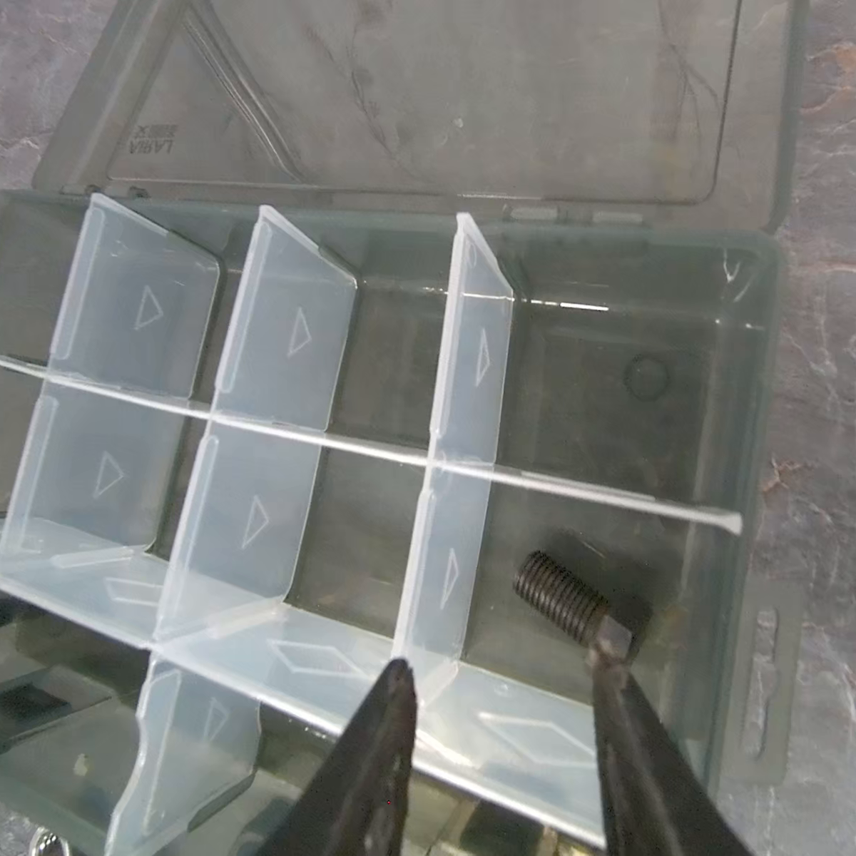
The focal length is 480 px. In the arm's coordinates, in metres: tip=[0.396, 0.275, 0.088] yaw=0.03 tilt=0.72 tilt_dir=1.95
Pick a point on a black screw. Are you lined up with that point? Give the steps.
Black screw: pixel (562, 593)
Where the gripper would land if lowered straight down: (553, 621)
Gap right in the image: about 0.003 m
Gap up in the image: about 0.008 m
Image right, in the arm's axes = (cos(yaw), sin(yaw)) = (cos(0.03), sin(0.03)) = (1.000, 0.030)
Image up, in the arm's axes = (-sin(yaw), cos(yaw)) = (-0.030, 1.000)
Move = gap right * image right + gap up * image up = 0.003 * (1.000, 0.030) + 0.008 * (-0.030, 1.000) = (0.003, 0.008) m
New position = tip + move = (0.396, 0.275) + (0.003, 0.008) = (0.399, 0.283) m
Length of the move = sqrt(0.003^2 + 0.008^2) = 0.009 m
Lined up (within 0.02 m)? 0.009 < 0.02, so yes
